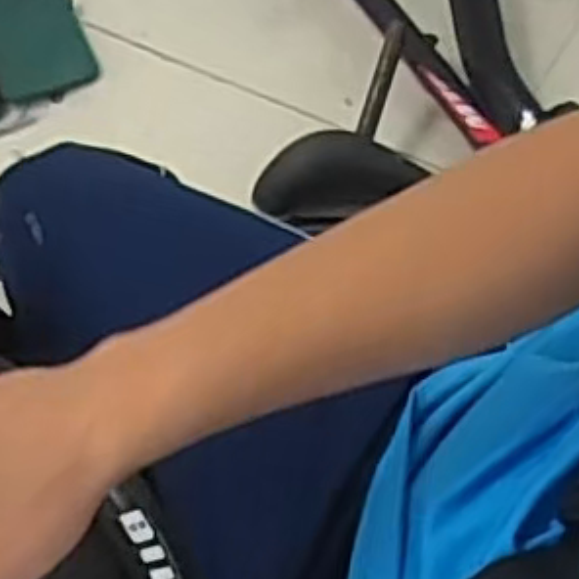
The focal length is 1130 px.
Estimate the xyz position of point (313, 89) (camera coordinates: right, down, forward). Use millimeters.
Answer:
(31, -246, 1393)

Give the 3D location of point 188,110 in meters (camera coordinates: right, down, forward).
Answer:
(-0.118, -0.210, 1.338)

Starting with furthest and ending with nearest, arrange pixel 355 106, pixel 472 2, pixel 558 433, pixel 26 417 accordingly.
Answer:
pixel 472 2 → pixel 355 106 → pixel 558 433 → pixel 26 417

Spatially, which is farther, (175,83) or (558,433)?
(175,83)

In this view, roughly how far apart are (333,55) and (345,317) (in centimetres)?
104.9

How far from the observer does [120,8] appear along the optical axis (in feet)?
4.682

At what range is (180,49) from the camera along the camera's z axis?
1401 millimetres

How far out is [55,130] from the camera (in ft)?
4.476

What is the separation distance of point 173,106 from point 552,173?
3.249 feet

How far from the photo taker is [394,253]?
406mm

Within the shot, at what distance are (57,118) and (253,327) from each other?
40.31 inches

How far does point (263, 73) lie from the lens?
1391 mm

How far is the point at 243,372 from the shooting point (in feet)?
1.314

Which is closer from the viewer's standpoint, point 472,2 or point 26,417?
point 26,417

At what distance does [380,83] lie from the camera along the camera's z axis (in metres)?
1.190

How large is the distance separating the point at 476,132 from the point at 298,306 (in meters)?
0.872

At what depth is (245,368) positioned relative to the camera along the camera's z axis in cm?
40.1

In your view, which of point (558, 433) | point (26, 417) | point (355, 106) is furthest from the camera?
point (355, 106)

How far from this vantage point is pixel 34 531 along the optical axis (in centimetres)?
37.5

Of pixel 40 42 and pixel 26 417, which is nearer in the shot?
pixel 26 417

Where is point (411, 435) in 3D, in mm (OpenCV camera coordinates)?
(57, 68, 519)

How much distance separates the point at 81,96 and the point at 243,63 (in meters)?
0.200

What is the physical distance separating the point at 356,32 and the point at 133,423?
3.576 feet
